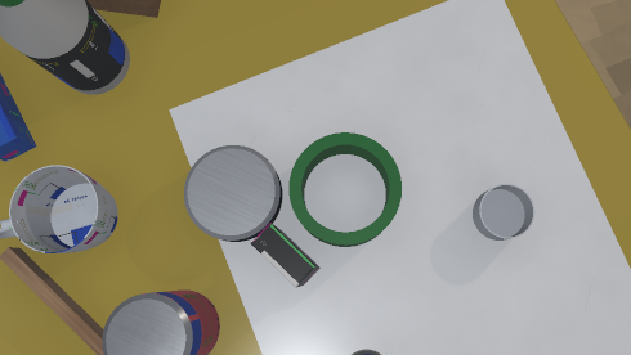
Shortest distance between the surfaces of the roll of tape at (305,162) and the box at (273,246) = 1.6 cm
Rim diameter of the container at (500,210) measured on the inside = 4.6 cm
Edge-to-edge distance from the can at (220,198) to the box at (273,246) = 1.1 cm
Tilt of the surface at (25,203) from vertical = 3°
